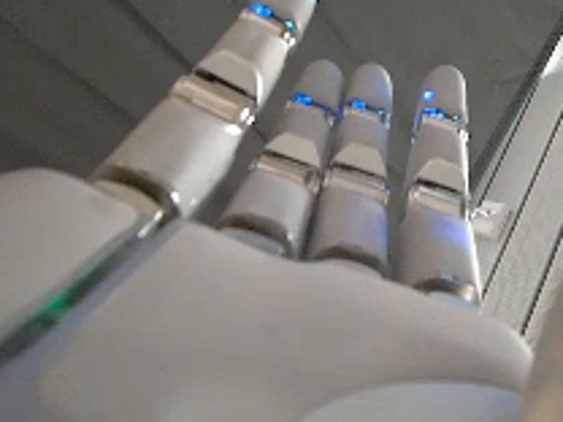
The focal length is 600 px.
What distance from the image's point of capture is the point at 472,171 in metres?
1.060

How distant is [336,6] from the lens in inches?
35.11

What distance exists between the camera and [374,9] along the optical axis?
919 mm

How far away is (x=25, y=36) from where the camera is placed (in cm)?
70.8
